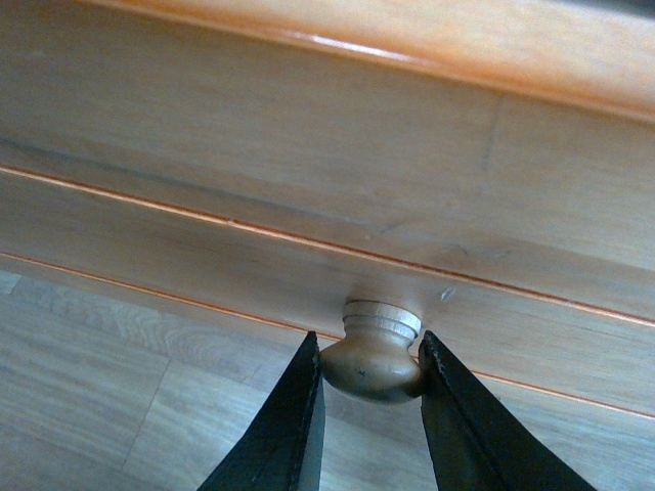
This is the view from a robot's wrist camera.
**What is the distance between the camera and the round drawer knob @ x=374, y=352 (inches)?**
3.4 in

**Which one is more distant from the lens: the spot at x=303, y=354 or the spot at x=151, y=442?**
the spot at x=151, y=442

**Which is further into the scene, the spot at x=146, y=385 or the spot at x=244, y=182?**
the spot at x=146, y=385

**If I'm looking through this camera, how far away is the spot at x=571, y=298 (inches)?**
2.8 in

**How far off is the spot at x=151, y=442 from the round drawer knob @ x=374, y=352 (inches)?**
14.9 in

